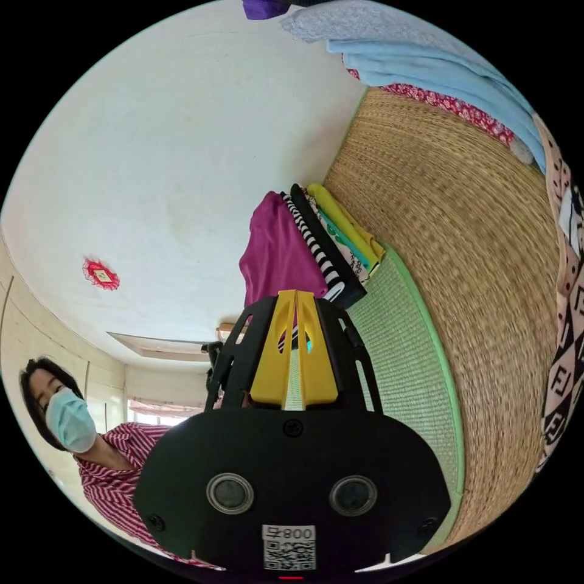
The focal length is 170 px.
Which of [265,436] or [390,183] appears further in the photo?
[390,183]

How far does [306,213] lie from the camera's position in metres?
0.37

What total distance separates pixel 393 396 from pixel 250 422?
35.6 centimetres

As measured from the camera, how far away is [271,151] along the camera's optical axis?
37.7 centimetres

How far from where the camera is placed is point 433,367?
20.8 cm

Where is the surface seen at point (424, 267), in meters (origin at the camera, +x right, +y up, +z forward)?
(0.225, 0.050, 0.232)

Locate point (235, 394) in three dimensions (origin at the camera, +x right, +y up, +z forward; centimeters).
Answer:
(-2.2, -3.8, 5.9)

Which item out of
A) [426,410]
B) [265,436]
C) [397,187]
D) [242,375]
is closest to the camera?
[265,436]

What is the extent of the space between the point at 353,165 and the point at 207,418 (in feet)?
1.79

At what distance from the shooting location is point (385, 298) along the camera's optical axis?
0.32 meters

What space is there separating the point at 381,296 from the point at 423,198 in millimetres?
208

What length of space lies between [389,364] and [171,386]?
9.111 ft

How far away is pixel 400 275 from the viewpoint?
27.8 cm

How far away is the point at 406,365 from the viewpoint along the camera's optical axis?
0.849 ft

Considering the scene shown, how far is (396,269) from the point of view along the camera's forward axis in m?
0.29

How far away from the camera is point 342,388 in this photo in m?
0.06

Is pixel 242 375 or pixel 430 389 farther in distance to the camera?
pixel 430 389

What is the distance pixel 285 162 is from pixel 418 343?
0.56 meters

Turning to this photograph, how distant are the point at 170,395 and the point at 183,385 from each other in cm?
27.2

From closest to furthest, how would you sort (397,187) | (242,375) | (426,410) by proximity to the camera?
(242,375)
(426,410)
(397,187)

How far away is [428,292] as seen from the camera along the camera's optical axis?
22.7 centimetres

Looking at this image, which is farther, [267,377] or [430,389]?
[430,389]

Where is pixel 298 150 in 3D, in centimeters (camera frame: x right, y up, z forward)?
(2.2, 42.8, 39.0)
